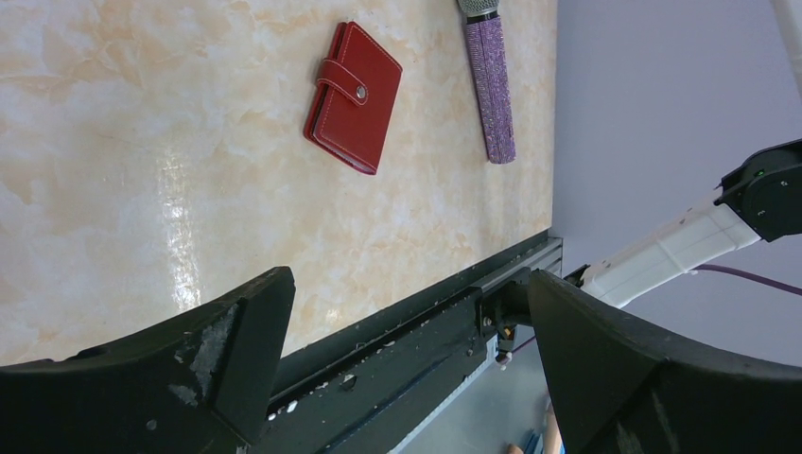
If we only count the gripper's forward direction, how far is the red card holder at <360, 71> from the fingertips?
That'd be 23.2 centimeters.

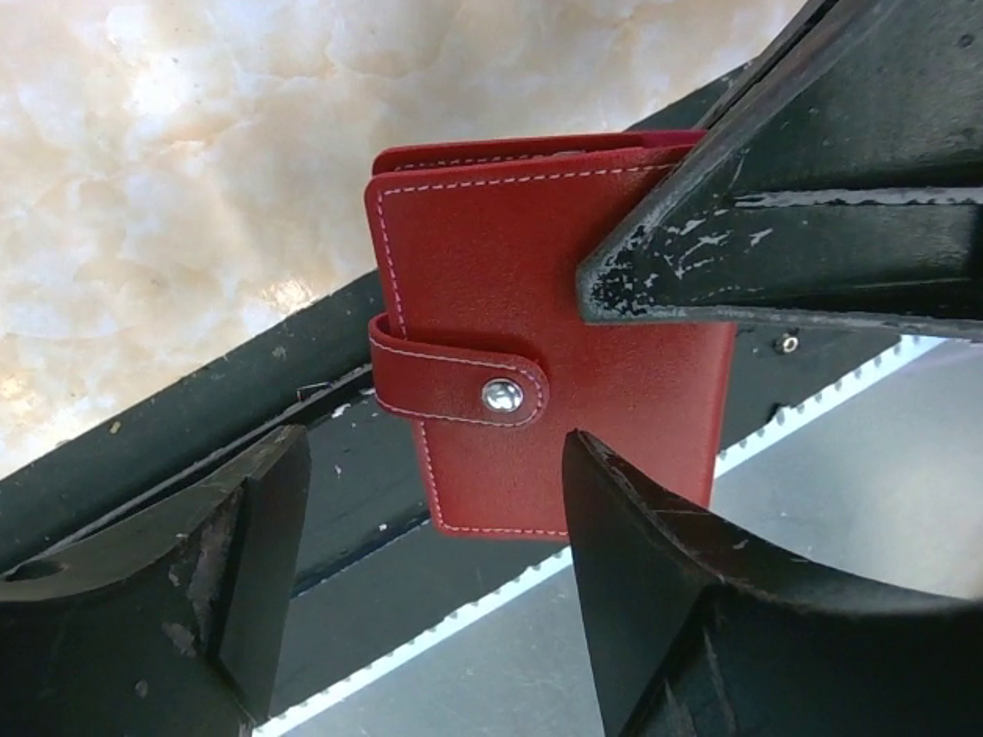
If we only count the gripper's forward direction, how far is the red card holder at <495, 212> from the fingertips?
That'd be 3.3 centimeters.

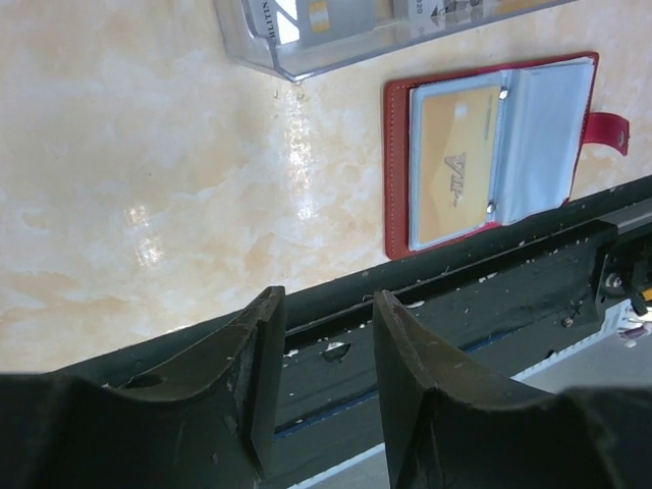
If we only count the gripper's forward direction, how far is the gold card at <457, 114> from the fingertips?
That'd be 12.8 centimeters.

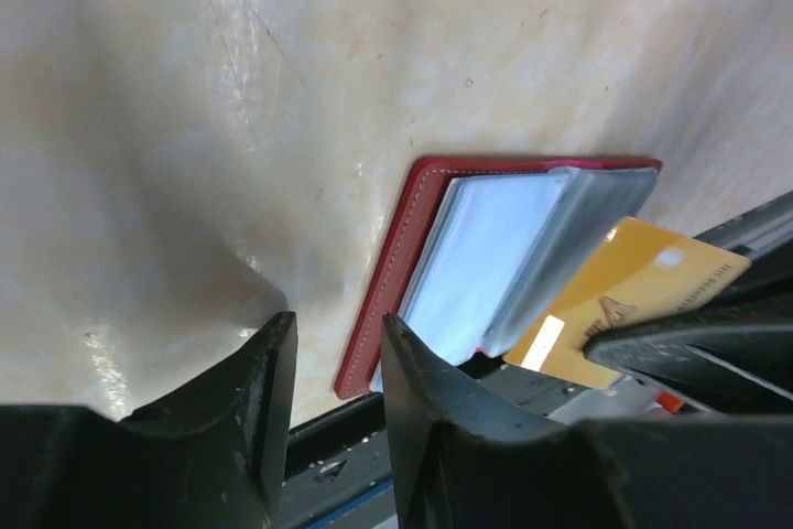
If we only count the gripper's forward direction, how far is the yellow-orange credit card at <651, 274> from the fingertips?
That'd be 3.2 centimeters.

